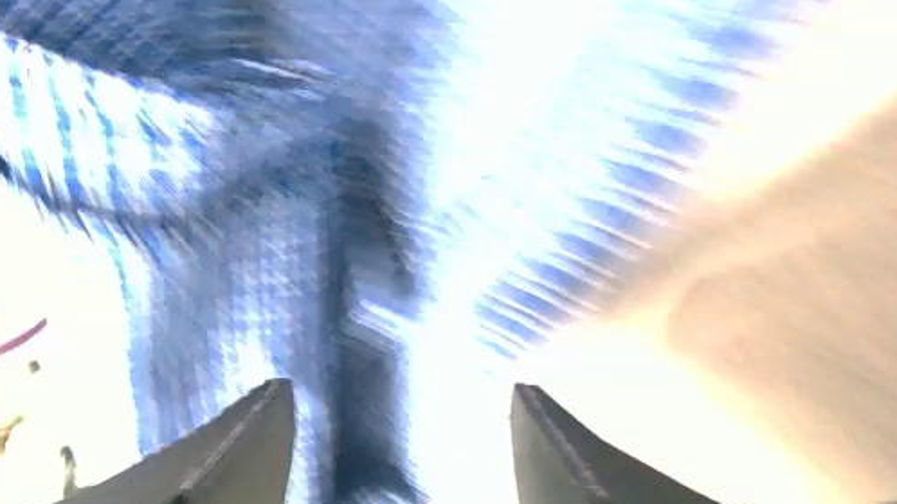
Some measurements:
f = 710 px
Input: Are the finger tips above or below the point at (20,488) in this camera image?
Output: The finger tips appear above the point at (20,488) in the camera image.
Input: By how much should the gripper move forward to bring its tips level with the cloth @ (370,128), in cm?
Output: The cloth @ (370,128): 6.6 cm.
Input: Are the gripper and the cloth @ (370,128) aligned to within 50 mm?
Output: yes
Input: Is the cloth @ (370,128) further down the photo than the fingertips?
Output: No.
